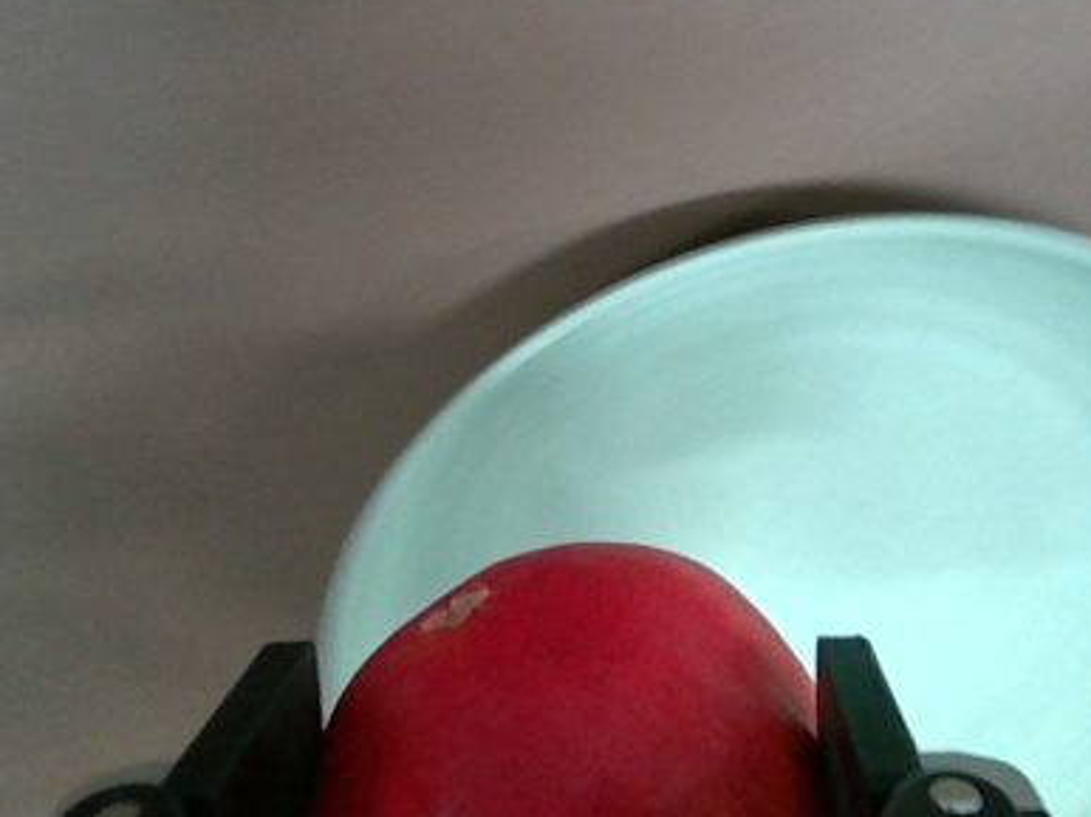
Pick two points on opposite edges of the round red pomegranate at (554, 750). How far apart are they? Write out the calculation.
Real span ≈ 6.3 cm
Edge pixels: (323, 750), (812, 750)
Span in the image = 812 - 323 = 489 px
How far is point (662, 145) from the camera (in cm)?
21.5
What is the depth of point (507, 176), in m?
0.215
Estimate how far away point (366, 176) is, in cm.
21.3
